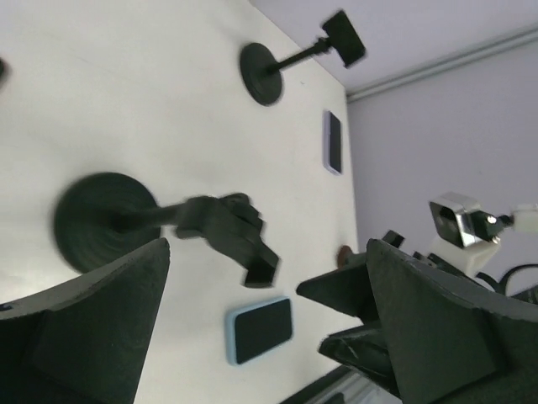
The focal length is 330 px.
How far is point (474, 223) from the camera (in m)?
0.272
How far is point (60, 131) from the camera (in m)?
0.318
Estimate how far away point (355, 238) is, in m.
0.837
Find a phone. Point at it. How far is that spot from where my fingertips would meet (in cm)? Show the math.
Where the fingertips would meet: at (267, 245), depth ≈ 14.9 cm
Phone: at (258, 327), depth ≈ 49.2 cm
Forward = object depth − fingertip depth = 49.2 − 14.9 = 34.3 cm
Right of the fingertips ≈ -1.7 cm
Down from the fingertips ≈ 16.3 cm
Distance = √(forward² + right² + down²) = √(34.3² + (-1.7)² + 16.3²) = 38.0 cm
